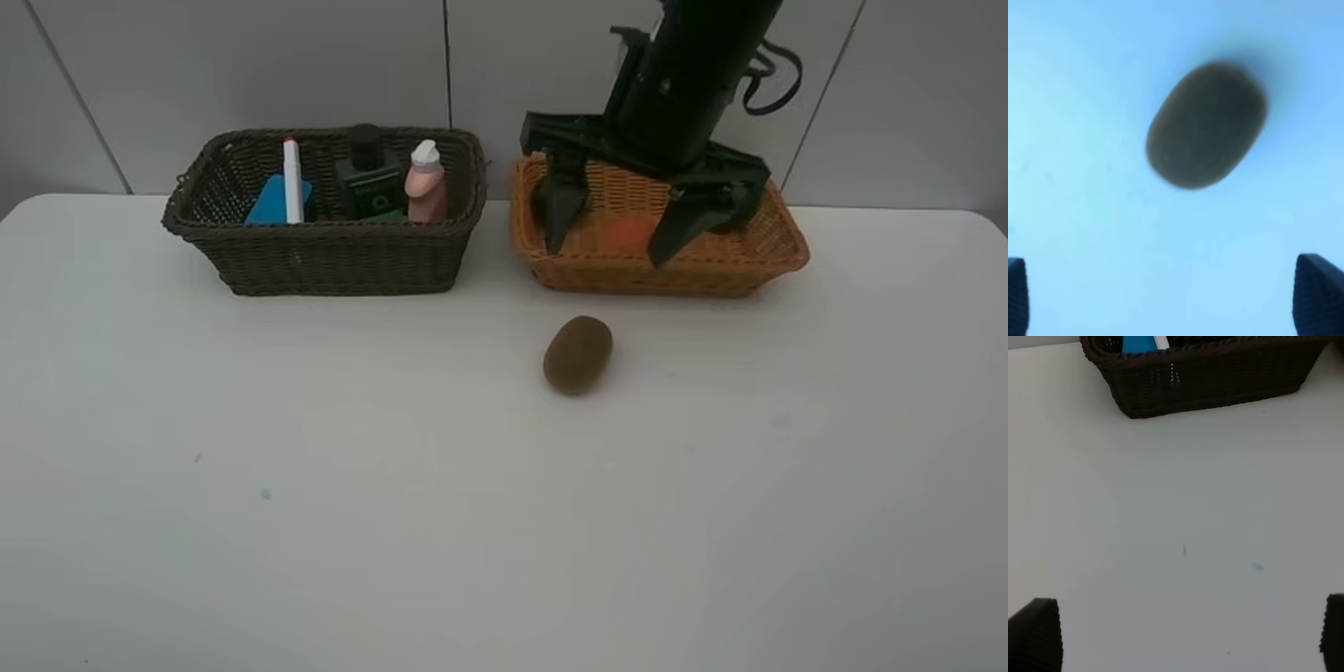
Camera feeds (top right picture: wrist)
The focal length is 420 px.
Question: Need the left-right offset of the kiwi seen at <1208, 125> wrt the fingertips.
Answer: 2.7 centimetres right, roughly.

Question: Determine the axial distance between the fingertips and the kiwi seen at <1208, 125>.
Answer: Around 11.1 centimetres to go.

